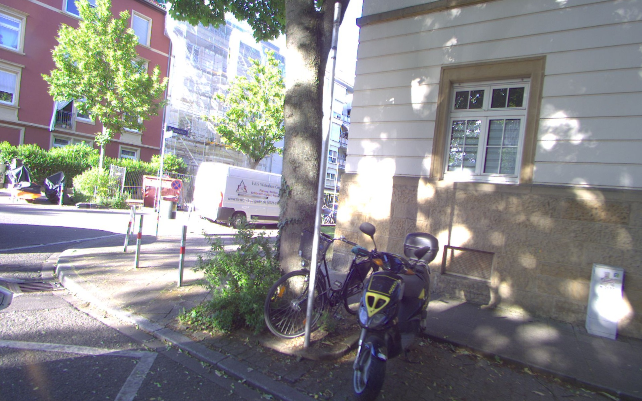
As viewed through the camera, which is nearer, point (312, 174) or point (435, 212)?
point (312, 174)

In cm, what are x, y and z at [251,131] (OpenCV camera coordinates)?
(-486, -517, 2265)

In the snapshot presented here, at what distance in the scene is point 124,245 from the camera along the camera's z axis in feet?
25.2

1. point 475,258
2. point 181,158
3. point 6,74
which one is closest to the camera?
point 475,258

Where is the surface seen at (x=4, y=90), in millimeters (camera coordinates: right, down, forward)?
(-19341, -6993, 20100)

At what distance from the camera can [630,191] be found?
15.2ft

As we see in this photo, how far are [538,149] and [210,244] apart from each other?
7.36 meters

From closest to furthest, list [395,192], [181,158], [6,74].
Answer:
[395,192] → [6,74] → [181,158]

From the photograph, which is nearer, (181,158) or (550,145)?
(550,145)

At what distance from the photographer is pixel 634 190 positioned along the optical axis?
4.59 metres

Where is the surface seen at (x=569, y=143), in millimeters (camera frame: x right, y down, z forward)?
(3763, -966, 5024)

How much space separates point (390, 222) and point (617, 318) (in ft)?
11.5

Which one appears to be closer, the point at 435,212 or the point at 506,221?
the point at 506,221

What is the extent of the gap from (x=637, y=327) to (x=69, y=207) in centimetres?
1839

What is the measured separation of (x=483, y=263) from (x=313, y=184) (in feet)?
11.6

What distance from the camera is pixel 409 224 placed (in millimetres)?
6176

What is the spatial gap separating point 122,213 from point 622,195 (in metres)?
16.8

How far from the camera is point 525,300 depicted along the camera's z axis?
5198 millimetres

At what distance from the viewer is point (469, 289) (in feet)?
18.3

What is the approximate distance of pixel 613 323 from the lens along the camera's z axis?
14.6ft

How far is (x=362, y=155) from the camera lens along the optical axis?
22.3 ft

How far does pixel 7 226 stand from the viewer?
843 centimetres

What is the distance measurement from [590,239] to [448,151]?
2.52m
